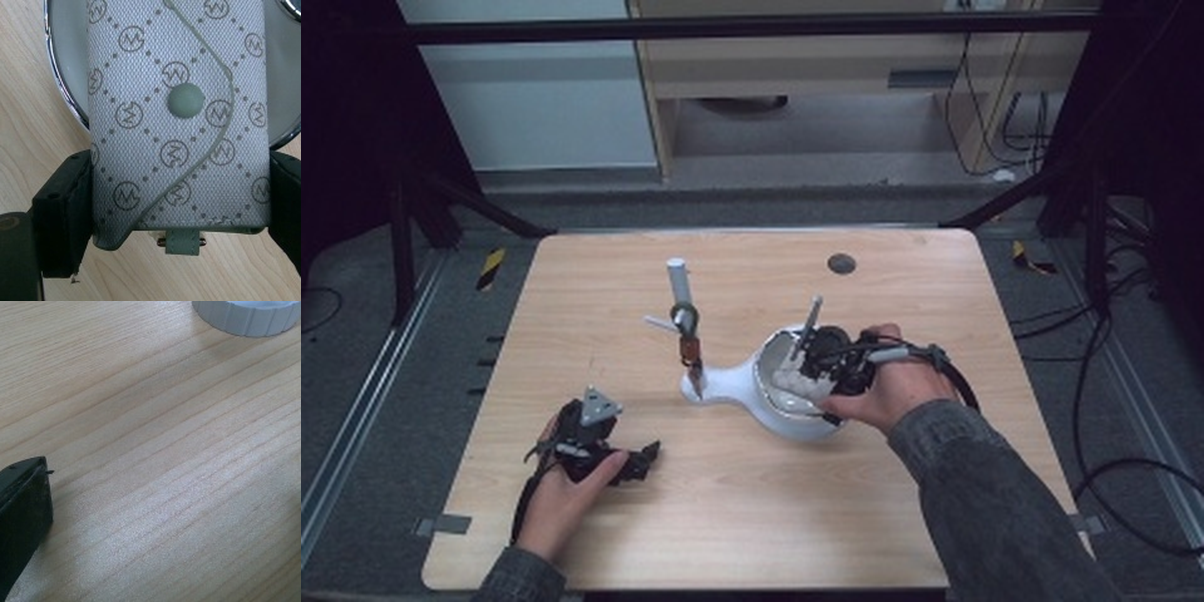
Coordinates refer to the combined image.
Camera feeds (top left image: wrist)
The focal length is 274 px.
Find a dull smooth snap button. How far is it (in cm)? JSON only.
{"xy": [186, 99], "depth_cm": 8.0}
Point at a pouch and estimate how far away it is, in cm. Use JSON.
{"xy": [177, 119], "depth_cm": 8.1}
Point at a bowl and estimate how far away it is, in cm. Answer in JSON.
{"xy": [300, 80], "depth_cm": 12.4}
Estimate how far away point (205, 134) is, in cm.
8.1
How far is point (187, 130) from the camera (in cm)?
8.1
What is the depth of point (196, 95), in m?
0.080
